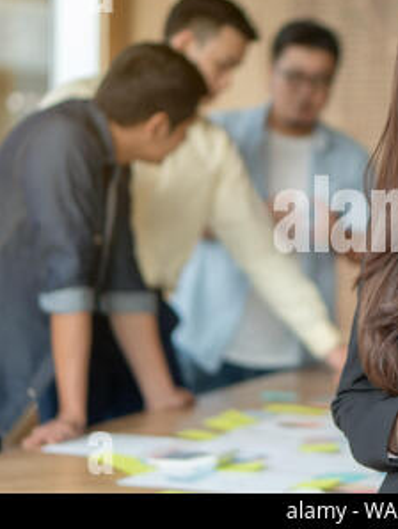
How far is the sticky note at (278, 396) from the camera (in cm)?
363.5
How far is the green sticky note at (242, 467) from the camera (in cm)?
270.9
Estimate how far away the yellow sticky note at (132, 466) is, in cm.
272.6
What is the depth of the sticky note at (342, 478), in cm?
266.0
